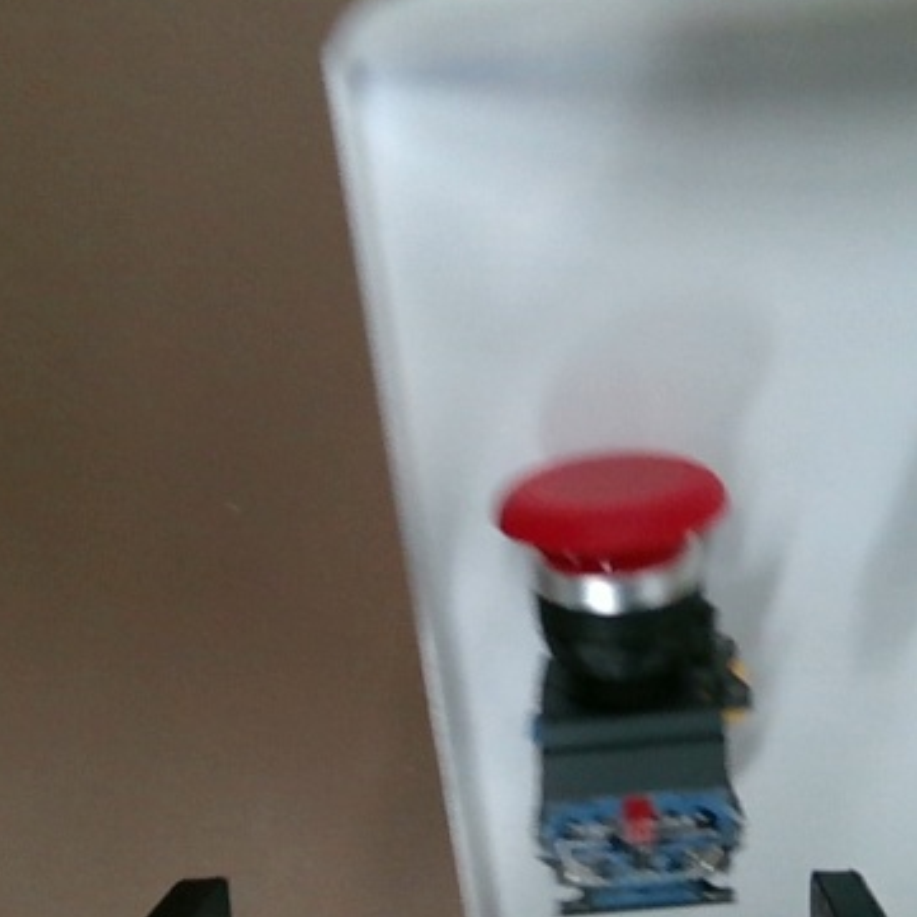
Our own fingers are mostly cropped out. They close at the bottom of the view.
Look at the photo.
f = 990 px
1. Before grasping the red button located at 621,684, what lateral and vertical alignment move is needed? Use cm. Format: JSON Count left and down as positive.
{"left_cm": -2.0, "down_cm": -1.1}
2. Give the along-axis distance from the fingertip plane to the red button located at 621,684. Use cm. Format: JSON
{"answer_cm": 9.1}
